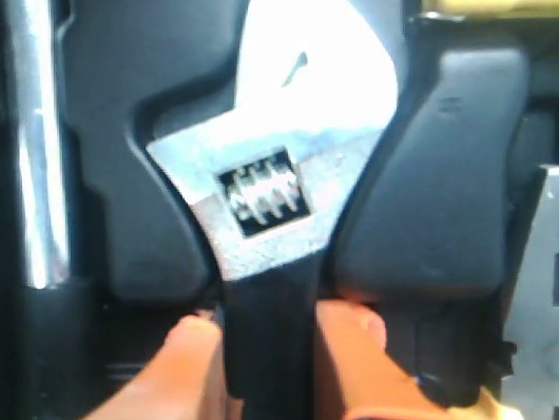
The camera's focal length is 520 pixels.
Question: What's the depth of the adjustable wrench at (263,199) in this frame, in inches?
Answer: 4.2 inches

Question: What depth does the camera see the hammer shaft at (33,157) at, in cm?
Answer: 10.7 centimetres

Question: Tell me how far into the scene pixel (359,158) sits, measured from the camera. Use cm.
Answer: 10.4 centimetres

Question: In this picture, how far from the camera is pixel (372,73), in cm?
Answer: 10.1 centimetres

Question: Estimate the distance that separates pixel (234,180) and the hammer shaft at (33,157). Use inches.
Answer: 1.6 inches

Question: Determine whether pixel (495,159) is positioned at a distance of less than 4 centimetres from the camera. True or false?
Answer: False

